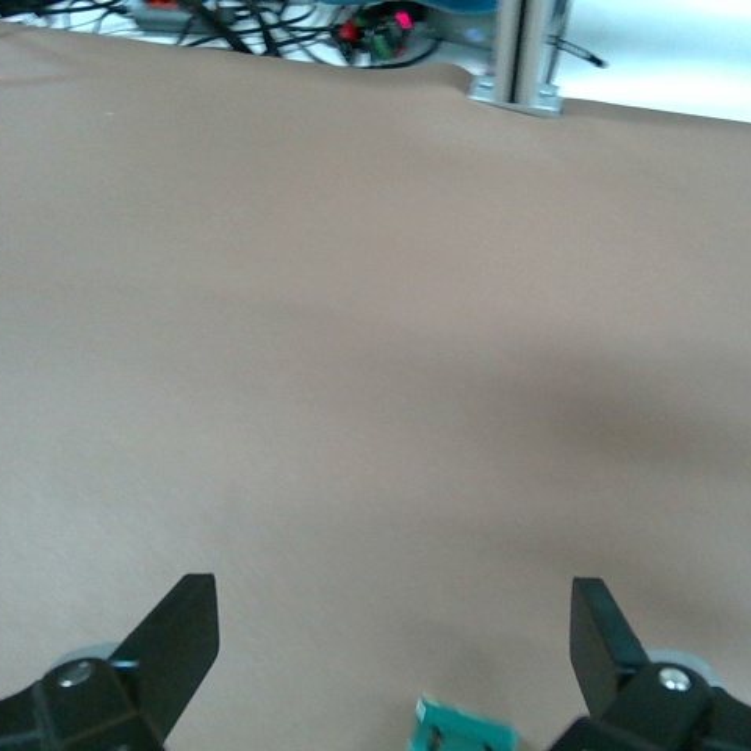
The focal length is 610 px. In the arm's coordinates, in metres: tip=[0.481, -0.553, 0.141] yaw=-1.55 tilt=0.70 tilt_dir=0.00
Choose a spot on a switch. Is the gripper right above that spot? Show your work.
Switch: pixel (463, 729)
Where the gripper would land: (409, 693)
Gap right in the image ~ 0.024 m
Gap up in the image ~ -0.018 m
Image right, in the arm's axes = (cos(yaw), sin(yaw)) = (cos(-1.55), sin(-1.55)) = (0.021, -1.000)
Image up, in the arm's axes = (-sin(yaw), cos(yaw)) = (1.000, 0.021)
Move = gap right * image right + gap up * image up = 0.024 * (0.021, -1.000) + (-0.018) * (1.000, 0.021) = (-0.017, -0.024) m
New position = tip + move = (0.481, -0.553) + (-0.017, -0.024) = (0.464, -0.577) m
Distance to move = sqrt((-0.017)**2 + (-0.024)**2) = 0.029 m
Lined up (within 0.02 m)? 0.029 >= 0.02, so no
